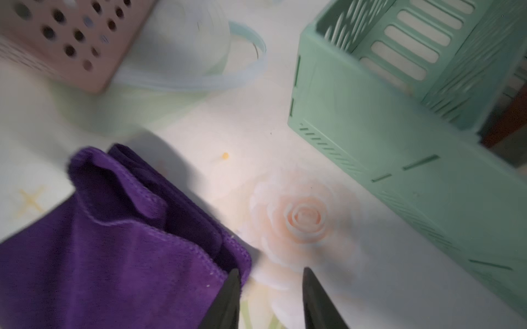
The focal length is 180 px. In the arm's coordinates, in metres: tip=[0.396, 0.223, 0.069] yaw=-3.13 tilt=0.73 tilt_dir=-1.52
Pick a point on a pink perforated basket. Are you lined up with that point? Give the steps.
Pink perforated basket: pixel (70, 39)
Going straight down, the gripper lands at: (268, 255)
Error right in the picture ≈ -0.157 m
Error up in the picture ≈ 0.156 m
Picture right, in the arm's axes = (cos(yaw), sin(yaw)) = (cos(-3.13), sin(-3.13)) = (-1.000, -0.012)
Picture up, in the arm's axes = (-sin(yaw), cos(yaw)) = (0.012, -1.000)
Move = error right × picture right + error up × picture up = -0.157 × (-1.000, -0.012) + 0.156 × (0.012, -1.000) = (0.159, -0.154) m
Target = tip + move = (0.396, 0.223) + (0.159, -0.154) = (0.555, 0.069) m
Length of the move = √(0.159² + (-0.154)²) = 0.221 m
Lined up (within 0.02 m)? 0.221 ≥ 0.02, so no
